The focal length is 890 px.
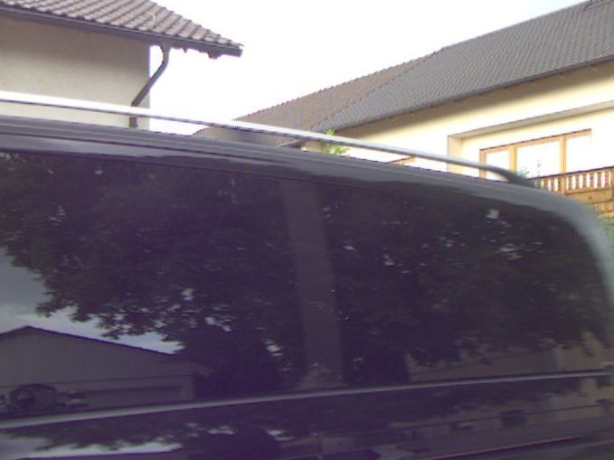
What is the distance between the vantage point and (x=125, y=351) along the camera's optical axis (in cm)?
199

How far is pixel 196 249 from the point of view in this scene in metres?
2.10

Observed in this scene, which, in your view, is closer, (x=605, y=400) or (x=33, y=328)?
(x=33, y=328)

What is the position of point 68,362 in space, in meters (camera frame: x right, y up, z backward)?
(-0.59, -0.31, -2.11)

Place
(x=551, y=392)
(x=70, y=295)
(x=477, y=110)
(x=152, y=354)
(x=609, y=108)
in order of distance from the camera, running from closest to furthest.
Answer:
(x=152, y=354)
(x=70, y=295)
(x=551, y=392)
(x=609, y=108)
(x=477, y=110)

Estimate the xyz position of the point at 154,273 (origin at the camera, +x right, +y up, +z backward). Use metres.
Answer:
(-0.36, -0.10, -2.04)

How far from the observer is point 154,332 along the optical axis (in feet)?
6.62

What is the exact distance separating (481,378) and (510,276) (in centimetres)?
35

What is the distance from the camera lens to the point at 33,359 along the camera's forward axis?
2.07m

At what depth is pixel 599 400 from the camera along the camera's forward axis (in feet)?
8.86

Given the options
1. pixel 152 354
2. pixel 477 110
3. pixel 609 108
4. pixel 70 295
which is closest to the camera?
pixel 152 354

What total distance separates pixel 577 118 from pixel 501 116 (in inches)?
76.4

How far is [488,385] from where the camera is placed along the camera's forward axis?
2.53 metres

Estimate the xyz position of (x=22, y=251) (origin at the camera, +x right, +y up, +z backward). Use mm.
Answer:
(-770, -56, -2322)

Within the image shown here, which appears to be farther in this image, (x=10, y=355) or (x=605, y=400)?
(x=605, y=400)

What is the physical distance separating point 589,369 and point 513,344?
9.1 inches

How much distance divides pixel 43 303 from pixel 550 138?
75.9ft

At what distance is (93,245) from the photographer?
2245 millimetres

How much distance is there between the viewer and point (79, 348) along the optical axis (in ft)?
6.99

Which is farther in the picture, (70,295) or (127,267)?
(70,295)

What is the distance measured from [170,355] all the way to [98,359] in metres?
0.23

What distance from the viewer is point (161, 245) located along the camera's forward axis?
83.5 inches

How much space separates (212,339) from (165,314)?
137 mm
